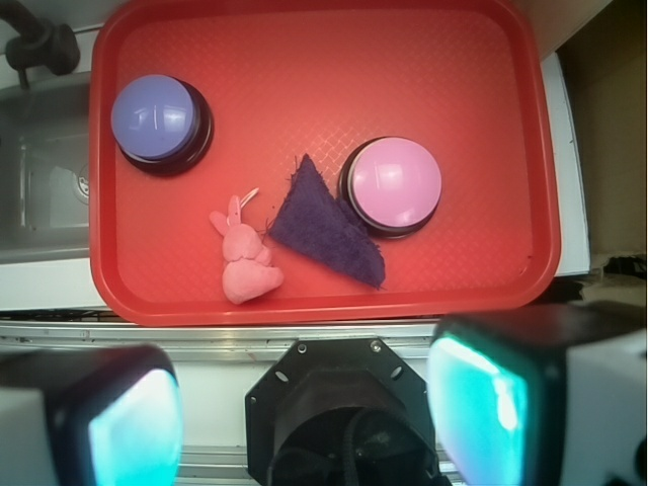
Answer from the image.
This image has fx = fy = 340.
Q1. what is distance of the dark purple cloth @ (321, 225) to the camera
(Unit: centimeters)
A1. Its depth is about 27.9 centimeters.

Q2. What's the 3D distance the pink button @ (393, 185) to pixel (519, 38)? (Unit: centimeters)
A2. Around 21.3 centimeters, point to point.

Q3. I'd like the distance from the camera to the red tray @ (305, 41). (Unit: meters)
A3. Looks like 0.311 meters.

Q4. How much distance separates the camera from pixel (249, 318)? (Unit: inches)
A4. The camera is 11.2 inches from pixel (249, 318).

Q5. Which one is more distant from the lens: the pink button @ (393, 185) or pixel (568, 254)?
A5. My answer is pixel (568, 254).

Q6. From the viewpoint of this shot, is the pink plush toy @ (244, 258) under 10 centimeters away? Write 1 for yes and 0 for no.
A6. 0

